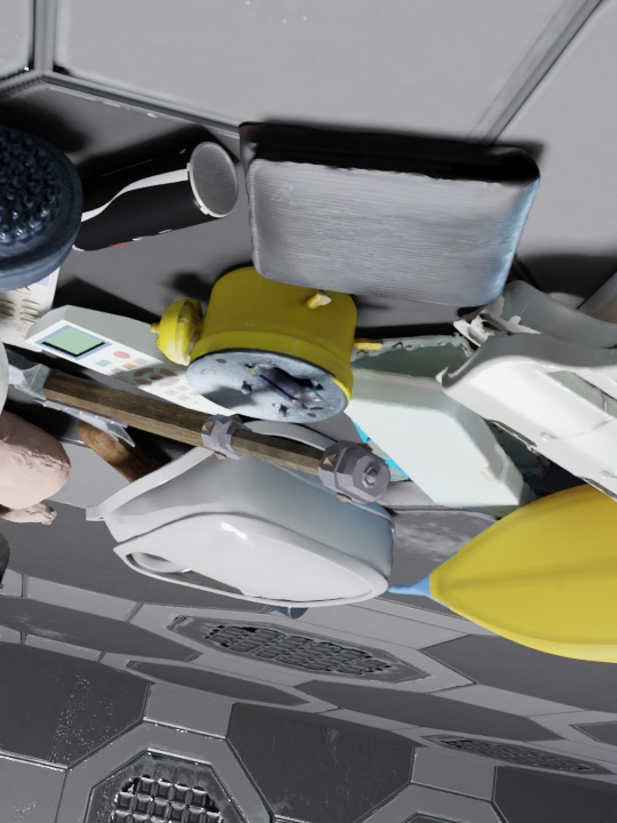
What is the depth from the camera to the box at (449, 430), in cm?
60.5
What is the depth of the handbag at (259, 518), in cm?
77.2
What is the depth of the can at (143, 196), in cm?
44.5
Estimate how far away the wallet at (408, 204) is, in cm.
42.9
